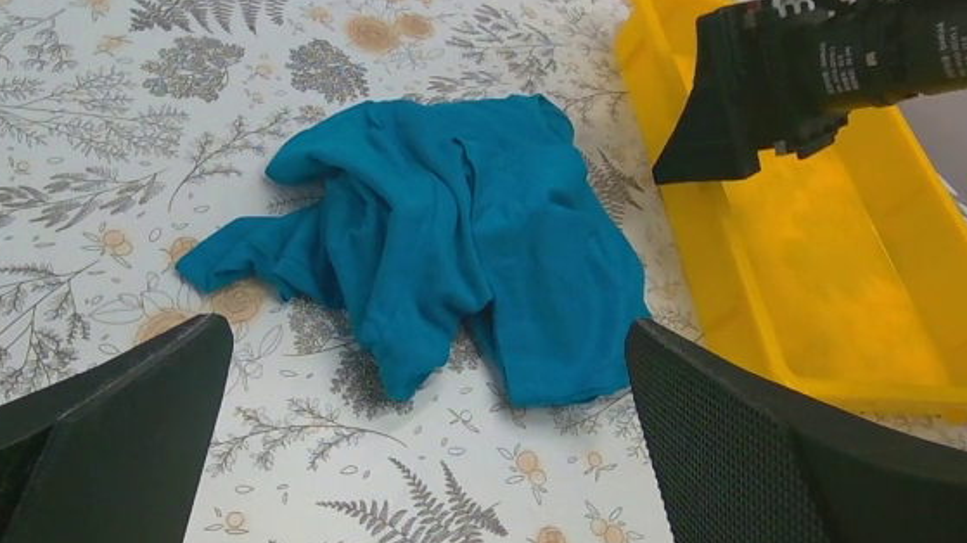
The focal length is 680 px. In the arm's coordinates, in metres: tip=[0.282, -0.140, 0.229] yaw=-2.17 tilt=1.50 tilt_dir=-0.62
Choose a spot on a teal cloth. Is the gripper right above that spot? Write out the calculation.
Teal cloth: at (461, 211)
Where the gripper would land: (282, 537)
Offset right in the picture ≈ 0.065 m
Offset up in the picture ≈ 0.157 m
Picture right, in the arm's axes = (cos(yaw), sin(yaw)) = (cos(-2.17), sin(-2.17)) = (-0.564, -0.826)
Picture up, in the arm's axes = (-sin(yaw), cos(yaw)) = (0.826, -0.564)
Move = offset right × picture right + offset up × picture up = 0.065 × (-0.564, -0.826) + 0.157 × (0.826, -0.564) = (0.093, -0.142) m
New position = tip + move = (0.282, -0.140) + (0.093, -0.142) = (0.375, -0.282) m
Distance to move = √(0.093² + (-0.142)²) = 0.170 m
Lined up (within 0.02 m)? 0.170 ≥ 0.02, so no
